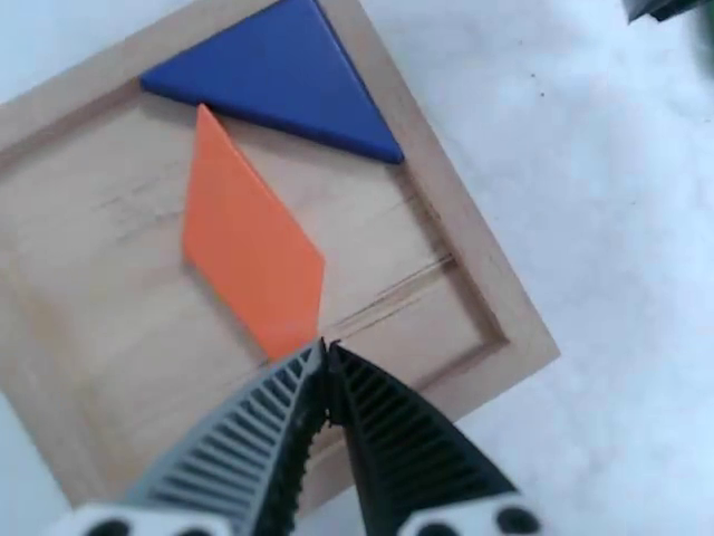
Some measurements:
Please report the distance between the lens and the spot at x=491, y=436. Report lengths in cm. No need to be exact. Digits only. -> 13
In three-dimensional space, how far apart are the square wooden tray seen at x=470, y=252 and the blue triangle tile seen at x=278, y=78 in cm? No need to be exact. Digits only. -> 7
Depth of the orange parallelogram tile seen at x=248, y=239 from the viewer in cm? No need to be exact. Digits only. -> 13
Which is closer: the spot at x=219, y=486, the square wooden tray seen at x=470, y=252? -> spot at x=219, y=486
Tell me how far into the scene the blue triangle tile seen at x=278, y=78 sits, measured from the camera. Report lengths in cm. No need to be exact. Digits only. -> 12
